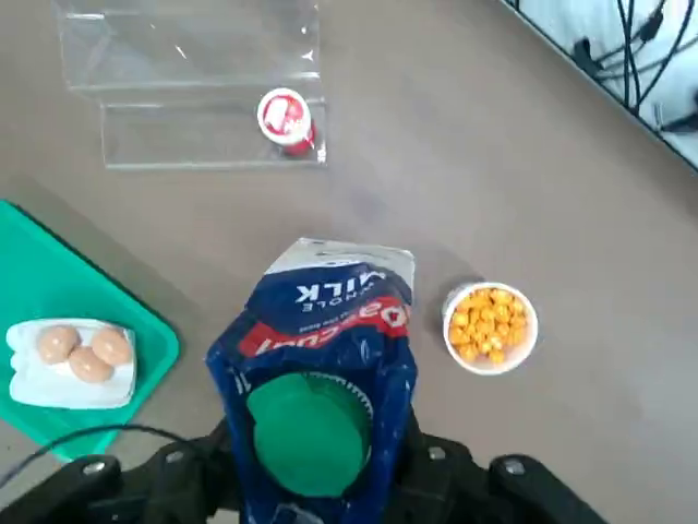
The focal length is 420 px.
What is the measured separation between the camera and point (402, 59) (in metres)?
0.543

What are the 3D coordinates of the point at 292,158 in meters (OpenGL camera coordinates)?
(-0.080, 0.144, -0.564)

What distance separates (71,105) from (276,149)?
11.12 inches

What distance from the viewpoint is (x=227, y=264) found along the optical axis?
587mm

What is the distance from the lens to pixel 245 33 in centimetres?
54.3

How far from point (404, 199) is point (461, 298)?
0.154 meters

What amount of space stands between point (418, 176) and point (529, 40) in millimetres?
221

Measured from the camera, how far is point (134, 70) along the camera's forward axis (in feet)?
1.812

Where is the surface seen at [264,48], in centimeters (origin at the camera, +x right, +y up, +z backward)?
(-11.4, 28.3, -54.5)

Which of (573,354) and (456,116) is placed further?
(573,354)

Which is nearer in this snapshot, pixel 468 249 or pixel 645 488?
pixel 468 249

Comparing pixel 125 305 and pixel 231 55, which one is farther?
pixel 125 305

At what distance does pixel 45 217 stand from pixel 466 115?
59.4 cm

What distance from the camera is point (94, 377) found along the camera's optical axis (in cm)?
58.5

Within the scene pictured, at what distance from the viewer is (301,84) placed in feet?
1.806

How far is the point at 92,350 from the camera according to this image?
1.926 ft

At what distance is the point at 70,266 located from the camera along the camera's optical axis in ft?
1.917
